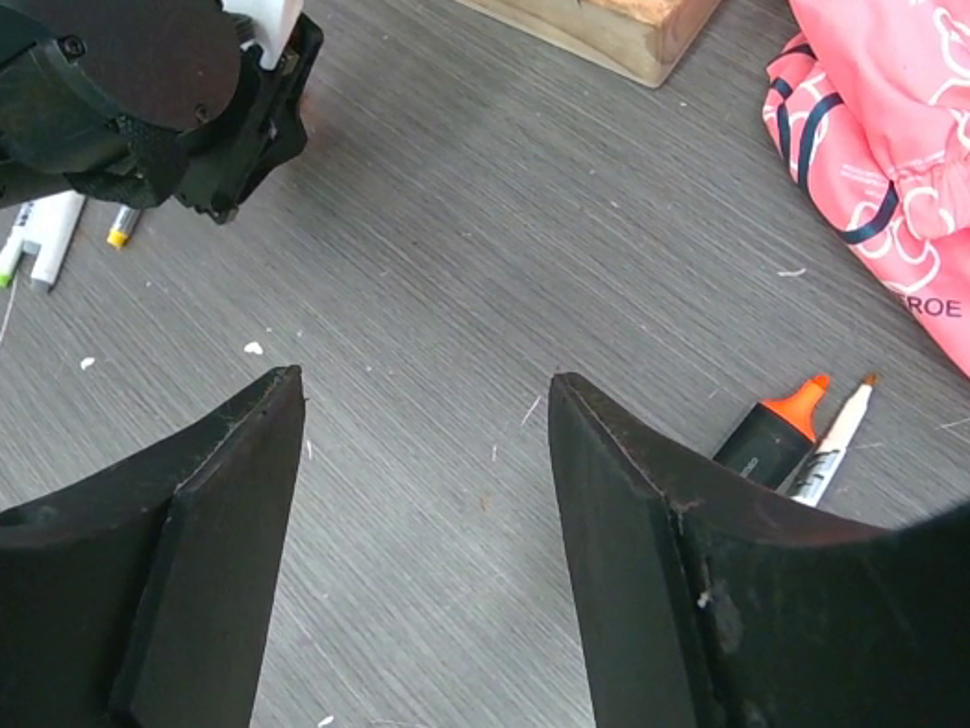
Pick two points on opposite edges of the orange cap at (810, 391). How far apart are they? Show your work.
True span ~ 2.6 cm
Endpoints: (788, 422), (824, 374)
Span in pixels = sqrt((824 - 788)**2 + (422 - 374)**2) = 60 px
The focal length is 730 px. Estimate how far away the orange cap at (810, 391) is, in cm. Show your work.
Depth = focal length * true span / span in pixels = 730 * 2.6 / 60 = 31.6 cm
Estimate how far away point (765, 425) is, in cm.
30.5
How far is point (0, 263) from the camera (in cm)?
44.4
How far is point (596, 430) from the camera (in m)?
0.108
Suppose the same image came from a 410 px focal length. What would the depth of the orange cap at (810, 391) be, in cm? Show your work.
Depth = focal length * true span / span in pixels = 410 * 2.6 / 60 = 17.8 cm
